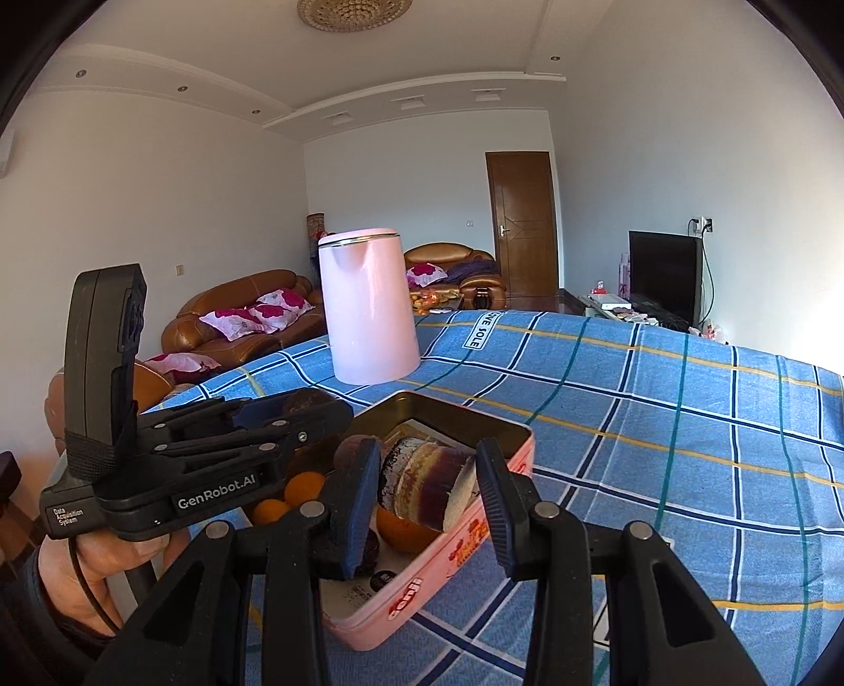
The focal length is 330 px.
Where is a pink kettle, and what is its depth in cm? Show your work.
Position in the image: (373, 344)
Endpoints: (325, 313), (409, 299)
Size in the image = sqrt((409 - 325)**2 + (313 - 299)**2) = 85 px
Real size ~ 12.4 cm
Depth = focal length * real size / size in the image = 330 * 12.4 / 85 = 48.1 cm
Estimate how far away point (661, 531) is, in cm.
16.4
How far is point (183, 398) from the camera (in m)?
0.395
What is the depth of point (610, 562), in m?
0.061
